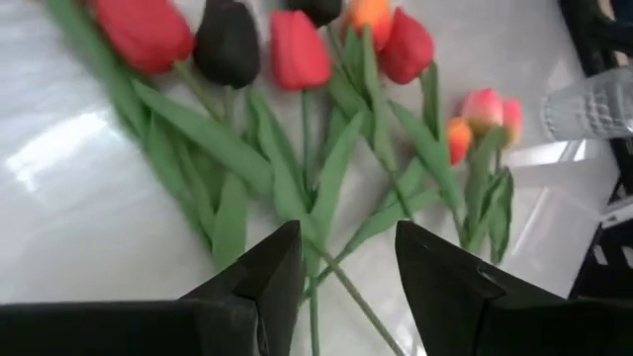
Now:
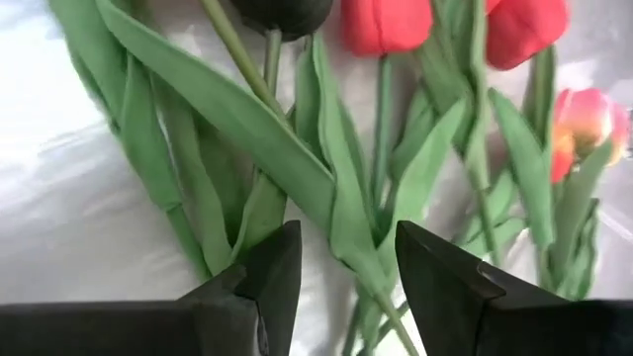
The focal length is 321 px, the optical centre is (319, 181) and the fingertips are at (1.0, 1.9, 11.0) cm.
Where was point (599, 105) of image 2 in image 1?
[492, 99]
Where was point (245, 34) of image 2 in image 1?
[210, 87]
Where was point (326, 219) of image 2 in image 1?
[270, 192]
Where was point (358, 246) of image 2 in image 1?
[294, 210]
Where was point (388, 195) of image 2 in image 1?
[316, 178]
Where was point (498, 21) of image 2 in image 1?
[388, 53]
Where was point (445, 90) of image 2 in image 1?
[350, 105]
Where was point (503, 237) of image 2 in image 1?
[419, 205]
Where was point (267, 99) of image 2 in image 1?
[227, 126]
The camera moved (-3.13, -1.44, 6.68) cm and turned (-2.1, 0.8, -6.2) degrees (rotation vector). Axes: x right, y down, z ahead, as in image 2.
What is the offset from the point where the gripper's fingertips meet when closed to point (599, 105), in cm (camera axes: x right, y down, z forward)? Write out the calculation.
Match in image 1: (492, 99)
Lens distortion: small
With the camera's turn undone = (492, 99) rotated by (2.1, -0.8, 6.2) degrees = (496, 106)
Disparity in x = 496 - 599 = -103 px
Pixels from centre = 496 - 319 = 177 px
Depth = (focal length * move right - pixels from centre * move ahead) / disparity = (321 * (-3.13) - 177 * 6.68) / (-103) = (-1004.73 - 1182.36) / (-103) = -2187.09 / (-103) = 21.2 cm
Right of the camera ≈ 18.8 cm
Down from the camera ≈ -5.1 cm
Offset = (right, down, depth) - fingertips = (18.8, -5.1, 21.2) - (1.0, 1.9, 11.0) = (17.8, -7.0, 10.2) cm
Between the fingers? no
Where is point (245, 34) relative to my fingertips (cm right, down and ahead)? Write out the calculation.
Match in image 1: (210, 87)
Lens distortion: small
With the camera's turn undone = (210, 87) rotated by (2.1, -0.8, 6.2) degrees = (215, 62)
Disparity in x = 215 - 245 = -30 px
Pixels from centre = 215 - 319 = -104 px
Depth = (focal length * move right - pixels from centre * move ahead) / disparity = (321 * (-3.13) - (-104) * 6.68) / (-30) = (-1004.73 - (-694.72)) / (-30) = -310.01 / (-30) = 10.3 cm
Right of the camera = (x - centre x) * depth / focal length = (245 - 319) * 10.3 / 321 = -2.4 cm
Down from the camera = (y - centre y) * depth / focal length = (34 - 181) * 10.3 / 321 = -4.7 cm
Offset = (right, down, depth) - fingertips = (-2.4, -4.7, 10.3) - (1.0, 1.9, 11.0) = (-3.4, -6.6, -0.7) cm
Between the fingers? no
